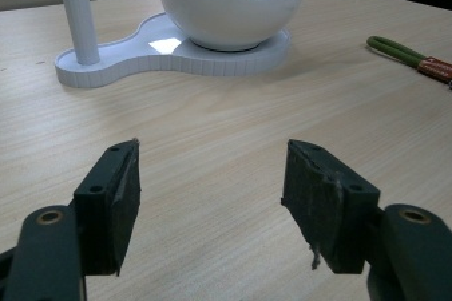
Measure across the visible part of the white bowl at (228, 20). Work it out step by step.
Real size ≈ 11.0 cm
Edges: (169, 15), (292, 15)
Size in pixels = 292 − 169 = 123 px
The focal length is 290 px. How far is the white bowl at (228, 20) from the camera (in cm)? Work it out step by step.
Distance = focal length × real size / size in pixels = 290 × 11.0 / 123 = 25.9 cm
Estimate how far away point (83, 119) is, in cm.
21.1
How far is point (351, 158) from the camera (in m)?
0.19
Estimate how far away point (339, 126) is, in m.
0.22
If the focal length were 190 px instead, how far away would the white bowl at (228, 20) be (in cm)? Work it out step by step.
Distance = focal length × real size / size in pixels = 190 × 11.0 / 123 = 17.0 cm
